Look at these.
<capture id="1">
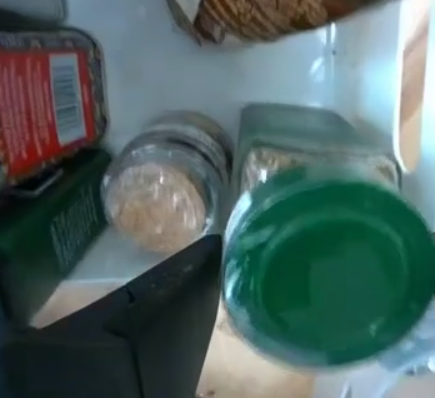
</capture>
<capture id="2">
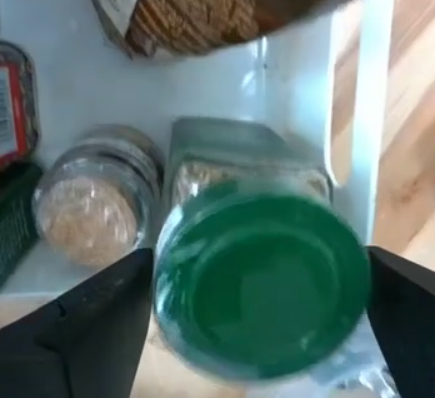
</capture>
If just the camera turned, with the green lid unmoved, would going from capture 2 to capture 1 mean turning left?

Yes.

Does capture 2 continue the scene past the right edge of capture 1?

Yes.

